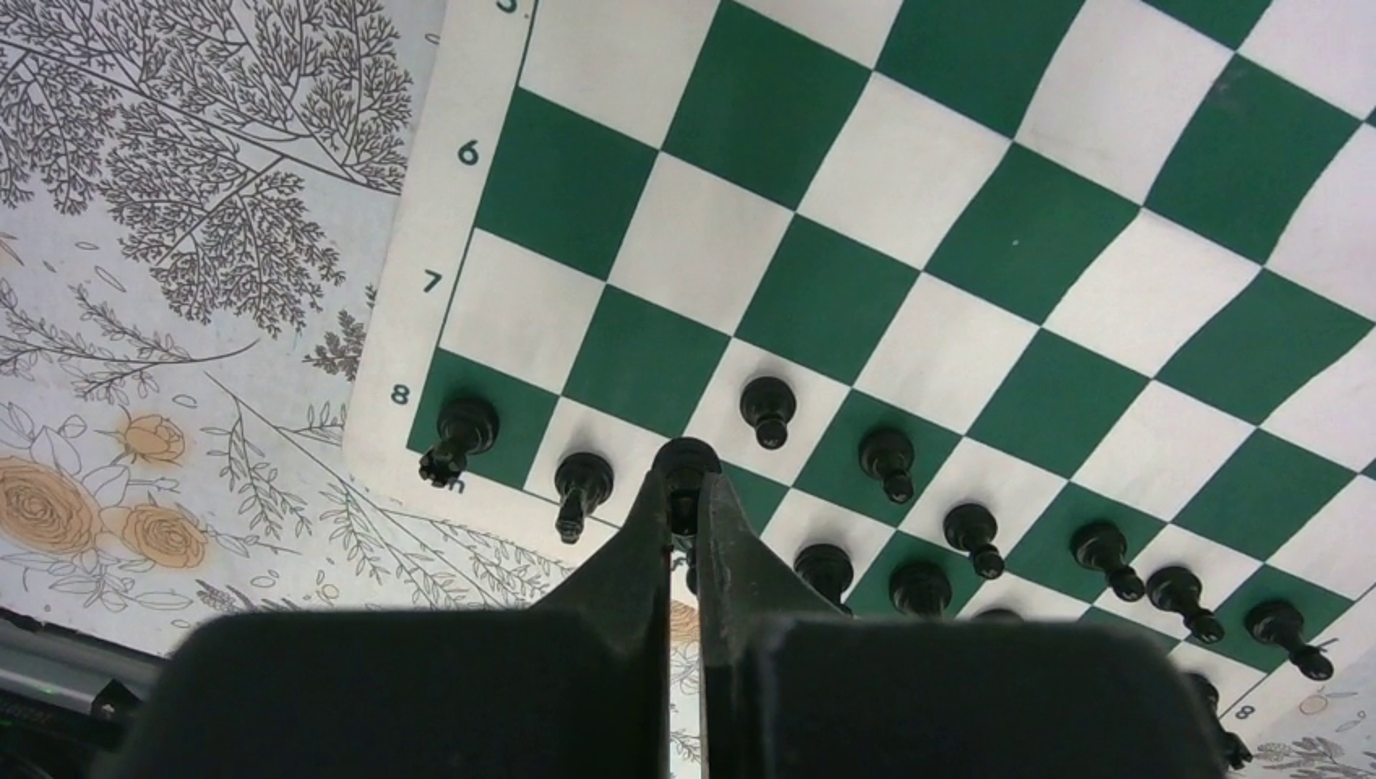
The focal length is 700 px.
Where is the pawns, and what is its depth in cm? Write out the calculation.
Position in the image: (885, 456)
Edges: (860, 465), (912, 465)
Span in the image = 912 - 860 = 52 px
True span ≈ 1.4 cm
Depth = focal length · true span / span in the image = 700 · 1.4 / 52 = 18.8 cm
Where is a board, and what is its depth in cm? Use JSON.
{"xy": [974, 349], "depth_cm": 19.1}
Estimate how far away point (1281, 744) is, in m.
0.26
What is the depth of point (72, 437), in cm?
21.8
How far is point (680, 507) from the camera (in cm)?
12.1
